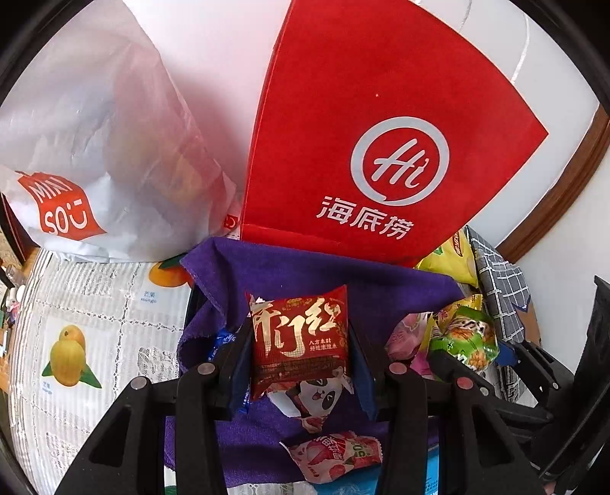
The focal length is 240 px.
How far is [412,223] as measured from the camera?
8.22 inches

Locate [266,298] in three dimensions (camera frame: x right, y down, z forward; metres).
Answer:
(-0.034, 0.034, 0.229)

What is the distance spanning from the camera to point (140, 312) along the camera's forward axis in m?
0.182

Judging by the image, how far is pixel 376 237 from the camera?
228 mm

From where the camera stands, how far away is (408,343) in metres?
0.207

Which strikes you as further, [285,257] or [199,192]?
[285,257]

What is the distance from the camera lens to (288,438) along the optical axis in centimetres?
15.9

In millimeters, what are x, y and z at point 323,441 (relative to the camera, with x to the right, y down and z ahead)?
(17, 133, 138)

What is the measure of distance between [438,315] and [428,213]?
0.397 ft

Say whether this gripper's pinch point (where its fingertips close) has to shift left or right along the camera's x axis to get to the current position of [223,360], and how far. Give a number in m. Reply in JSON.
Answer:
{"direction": "left", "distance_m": 0.030}

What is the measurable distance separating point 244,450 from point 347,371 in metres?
0.131

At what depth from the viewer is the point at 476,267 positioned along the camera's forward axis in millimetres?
346

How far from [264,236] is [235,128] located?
13.6 centimetres

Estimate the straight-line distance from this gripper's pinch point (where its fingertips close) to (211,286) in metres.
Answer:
0.099

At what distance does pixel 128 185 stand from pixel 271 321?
0.420 feet

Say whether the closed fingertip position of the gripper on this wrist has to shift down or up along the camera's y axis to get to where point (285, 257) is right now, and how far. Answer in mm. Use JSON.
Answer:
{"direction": "up", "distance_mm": 42}

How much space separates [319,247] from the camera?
0.787 ft

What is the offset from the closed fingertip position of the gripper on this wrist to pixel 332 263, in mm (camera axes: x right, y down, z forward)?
(33, -36, 112)

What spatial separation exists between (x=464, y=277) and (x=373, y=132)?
0.314m

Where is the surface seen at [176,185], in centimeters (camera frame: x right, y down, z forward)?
(-9.8, -6.2, 15.9)

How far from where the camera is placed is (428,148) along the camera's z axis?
5.57 inches

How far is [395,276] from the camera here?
0.869 ft

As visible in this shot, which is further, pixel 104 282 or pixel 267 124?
pixel 104 282

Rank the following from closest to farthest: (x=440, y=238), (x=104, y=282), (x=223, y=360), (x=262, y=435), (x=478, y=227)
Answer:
(x=223, y=360) < (x=262, y=435) < (x=104, y=282) < (x=440, y=238) < (x=478, y=227)

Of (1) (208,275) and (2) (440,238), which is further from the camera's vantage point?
(2) (440,238)

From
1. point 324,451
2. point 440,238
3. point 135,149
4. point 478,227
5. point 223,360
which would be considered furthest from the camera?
point 478,227

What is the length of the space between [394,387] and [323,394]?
0.091 metres
